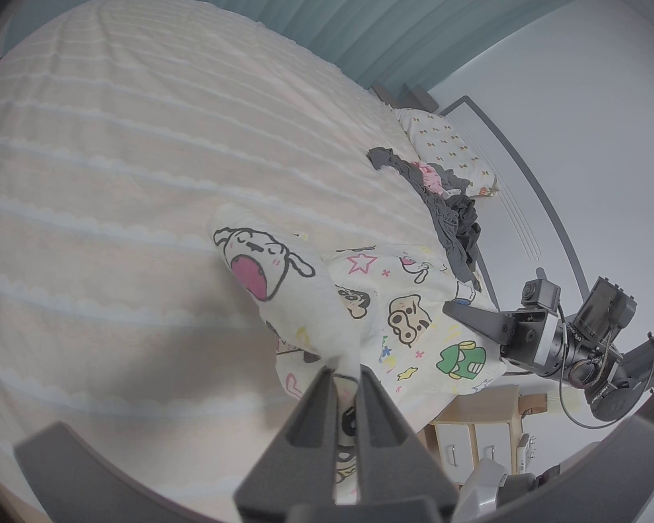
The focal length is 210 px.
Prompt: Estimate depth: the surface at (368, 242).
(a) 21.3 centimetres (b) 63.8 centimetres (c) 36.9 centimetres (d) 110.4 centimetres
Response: (c) 36.9 centimetres

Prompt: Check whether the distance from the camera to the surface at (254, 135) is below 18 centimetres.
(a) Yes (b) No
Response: (b) No

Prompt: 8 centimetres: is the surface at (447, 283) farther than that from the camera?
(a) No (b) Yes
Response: (b) Yes

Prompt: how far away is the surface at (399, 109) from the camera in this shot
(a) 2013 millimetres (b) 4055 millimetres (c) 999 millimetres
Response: (c) 999 millimetres

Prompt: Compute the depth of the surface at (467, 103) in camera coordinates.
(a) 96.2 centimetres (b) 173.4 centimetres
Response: (a) 96.2 centimetres

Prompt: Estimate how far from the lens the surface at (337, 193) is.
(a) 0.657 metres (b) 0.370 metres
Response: (b) 0.370 metres

